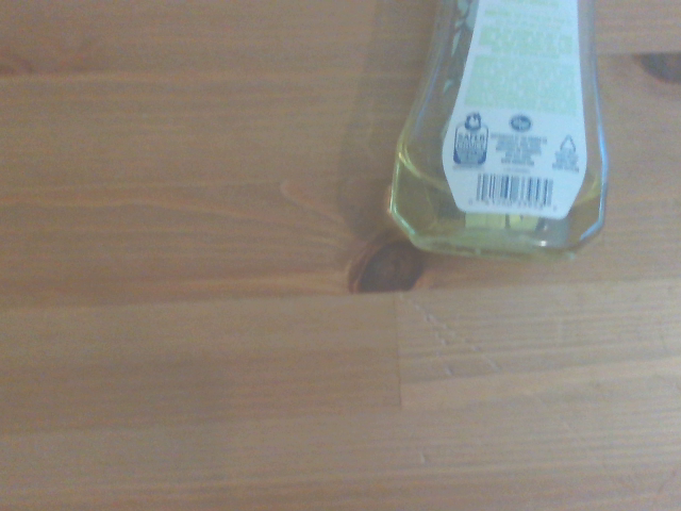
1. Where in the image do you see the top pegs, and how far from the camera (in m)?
I can't tell, because I don't see any top pegs.
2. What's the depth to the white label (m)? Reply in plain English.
It's 0.23 m away.
